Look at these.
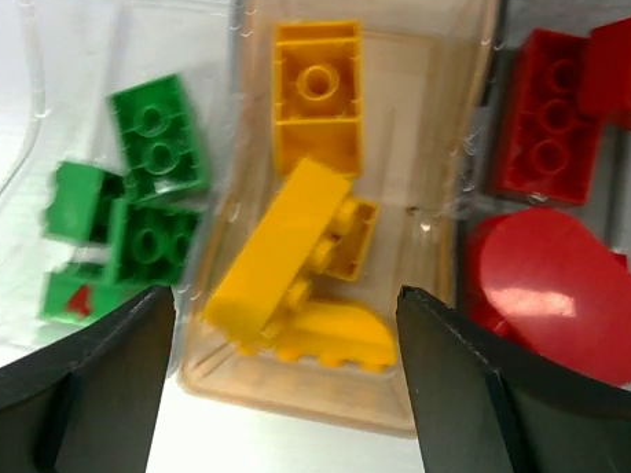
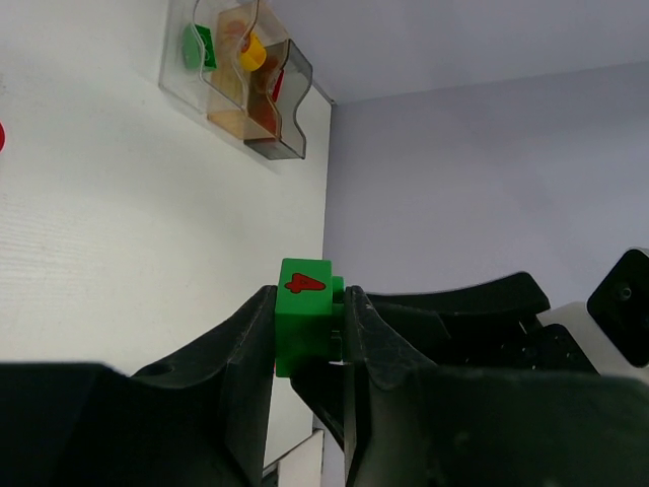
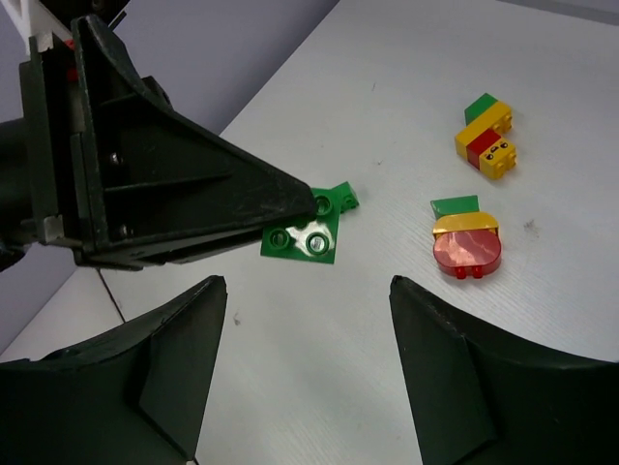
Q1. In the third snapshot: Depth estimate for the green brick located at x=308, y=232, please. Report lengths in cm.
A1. 15.8 cm

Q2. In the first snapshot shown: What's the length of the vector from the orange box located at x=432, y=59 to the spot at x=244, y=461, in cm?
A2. 19.1 cm

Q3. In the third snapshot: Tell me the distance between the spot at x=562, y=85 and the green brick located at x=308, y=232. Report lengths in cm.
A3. 42.9 cm

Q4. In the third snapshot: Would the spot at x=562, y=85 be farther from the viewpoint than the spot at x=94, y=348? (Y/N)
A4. Y

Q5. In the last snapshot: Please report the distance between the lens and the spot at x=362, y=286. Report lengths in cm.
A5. 43.5 cm

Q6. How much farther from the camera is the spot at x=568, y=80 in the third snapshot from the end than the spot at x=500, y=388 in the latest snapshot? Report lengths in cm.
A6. 14.8 cm

